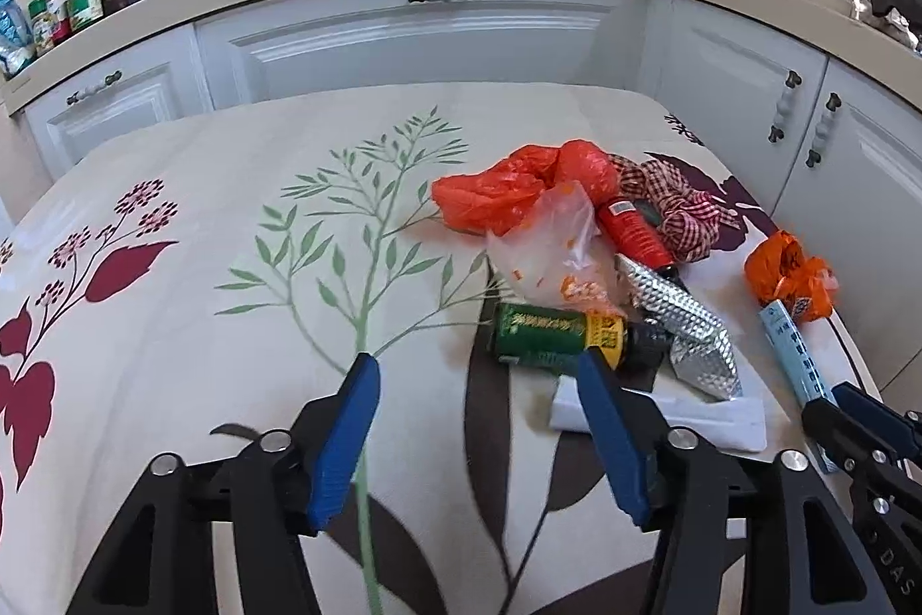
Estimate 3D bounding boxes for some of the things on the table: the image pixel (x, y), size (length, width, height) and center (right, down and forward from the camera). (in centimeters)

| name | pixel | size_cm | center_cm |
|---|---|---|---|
| silver foil packet | [702, 356] | [7.2, 2.3, 2.8] | [9.3, 1.3, 15.4] |
| clear plastic bag | [557, 256] | [5.0, 4.1, 4.7] | [3.7, -1.3, 16.5] |

